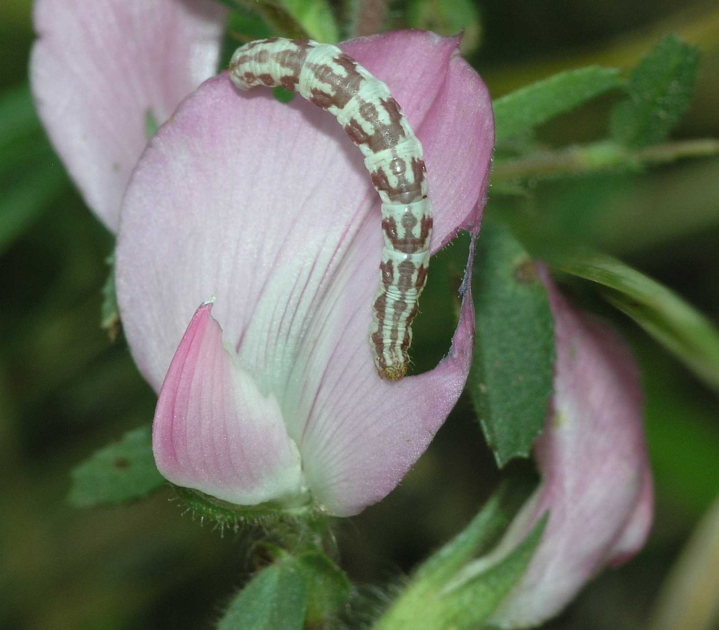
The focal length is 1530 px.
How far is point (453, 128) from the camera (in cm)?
5.0
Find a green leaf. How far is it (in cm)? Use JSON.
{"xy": [510, 345], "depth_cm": 5.8}
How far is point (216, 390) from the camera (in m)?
0.050
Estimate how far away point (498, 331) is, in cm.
5.8
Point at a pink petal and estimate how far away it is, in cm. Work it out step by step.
Position in the image: (297, 262)
Edge pixels: (261, 90), (347, 510)
Apparent size = √((347 - 261)² + (510 - 90)²) = 429 px
True size ≈ 1.5 cm
Depth = focal length · true size / apparent size = 1530 · 1.5 / 429 = 5.3 cm
